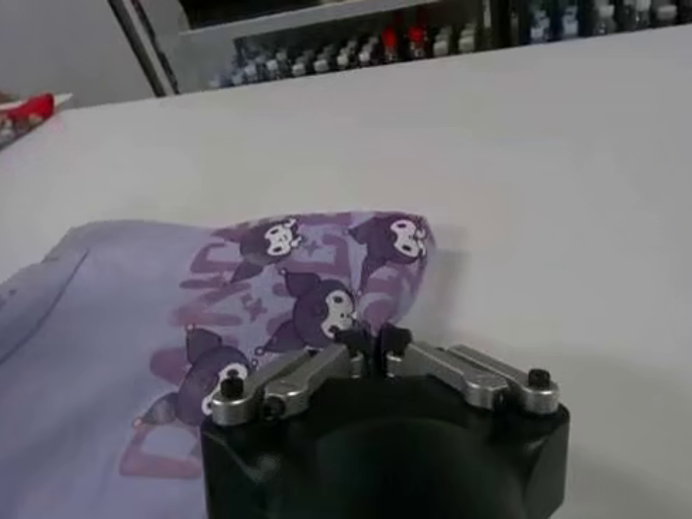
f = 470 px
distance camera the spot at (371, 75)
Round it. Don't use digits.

fifty-four centimetres

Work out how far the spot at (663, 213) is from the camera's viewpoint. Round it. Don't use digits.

twenty-five centimetres

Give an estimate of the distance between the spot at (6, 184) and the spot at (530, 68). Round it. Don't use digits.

fifty-nine centimetres

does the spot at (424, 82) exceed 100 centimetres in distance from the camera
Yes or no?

no

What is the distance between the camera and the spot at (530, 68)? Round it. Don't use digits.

forty-five centimetres

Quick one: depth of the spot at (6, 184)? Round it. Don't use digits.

fifty-six centimetres

